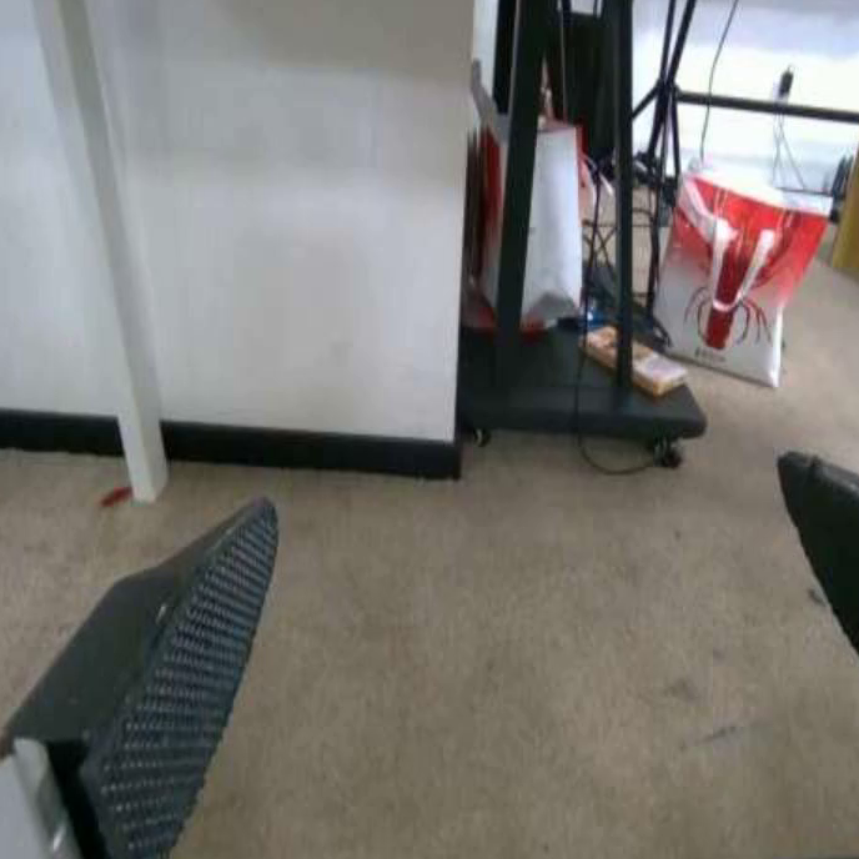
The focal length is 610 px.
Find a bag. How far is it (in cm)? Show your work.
Pixel: (742, 247)
Endpoints: (664, 260), (793, 290)
Size in pixels = √((793 − 664)² + (290 − 260)²) = 132 px
Real size ≈ 25.6 cm
Depth = focal length × real size / size in pixels = 610 × 25.6 / 132 = 118.3 cm
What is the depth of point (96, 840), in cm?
6.8
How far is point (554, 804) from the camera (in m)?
0.57
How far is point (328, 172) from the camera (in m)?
0.77
